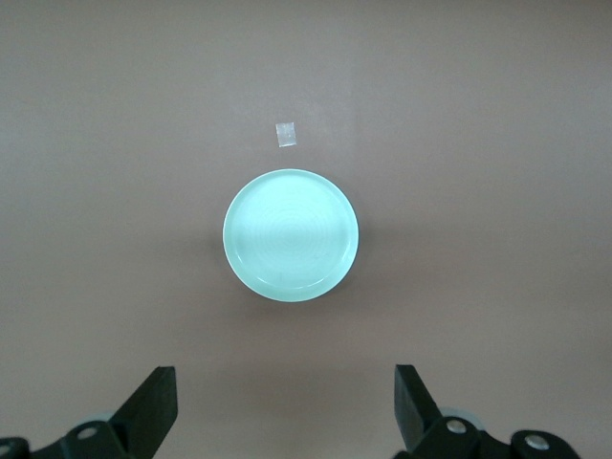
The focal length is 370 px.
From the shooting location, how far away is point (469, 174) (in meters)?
0.51

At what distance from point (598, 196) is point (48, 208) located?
0.77 m

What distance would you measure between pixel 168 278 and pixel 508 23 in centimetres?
57.1

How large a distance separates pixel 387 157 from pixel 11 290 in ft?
1.85

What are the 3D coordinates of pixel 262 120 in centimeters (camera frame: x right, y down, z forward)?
(-6.2, -15.0, 49.2)

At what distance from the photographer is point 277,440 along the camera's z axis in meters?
0.58

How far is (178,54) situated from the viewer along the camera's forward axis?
1.555 feet

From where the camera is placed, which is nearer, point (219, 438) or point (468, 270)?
point (468, 270)

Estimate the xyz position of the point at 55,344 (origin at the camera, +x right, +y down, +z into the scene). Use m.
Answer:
(-0.374, 0.164, 0.542)

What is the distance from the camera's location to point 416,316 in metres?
0.55

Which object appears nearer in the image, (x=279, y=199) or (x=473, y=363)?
(x=279, y=199)

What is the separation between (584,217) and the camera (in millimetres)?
522

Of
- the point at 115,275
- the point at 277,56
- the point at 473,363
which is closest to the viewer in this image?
the point at 277,56

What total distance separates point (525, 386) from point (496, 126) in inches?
15.62

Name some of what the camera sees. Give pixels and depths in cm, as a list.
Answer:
- green plate (291, 235): 52.0 cm

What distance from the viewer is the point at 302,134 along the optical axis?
1.628 ft

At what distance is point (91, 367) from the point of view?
1.805 feet

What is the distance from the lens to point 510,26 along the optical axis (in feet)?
1.56
